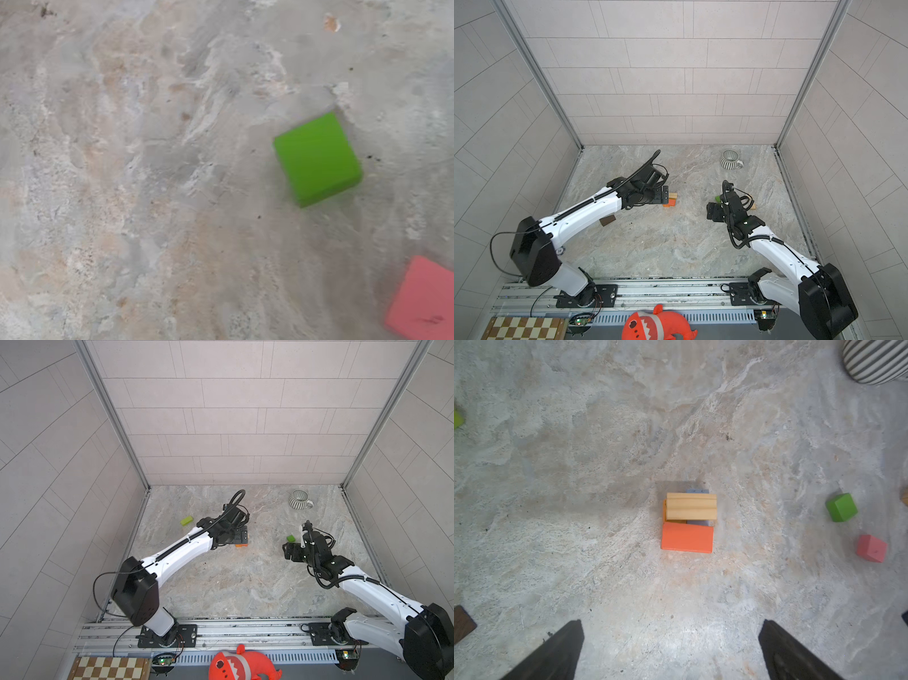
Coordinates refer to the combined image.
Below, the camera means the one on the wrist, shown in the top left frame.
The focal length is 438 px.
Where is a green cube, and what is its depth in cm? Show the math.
Location: (316, 160)
Opposite edges: (301, 125), (334, 194)
Span in pixels = sqrt((334 - 301)^2 + (194 - 125)^2) = 76 px
True span ≈ 3.3 cm
Depth = focal length * true span / span in pixels = 438 * 3.3 / 76 = 19.0 cm
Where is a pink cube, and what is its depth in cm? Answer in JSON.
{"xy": [441, 311], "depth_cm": 16.6}
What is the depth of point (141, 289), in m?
0.214
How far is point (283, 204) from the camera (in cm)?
20.8
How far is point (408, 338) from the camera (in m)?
0.171
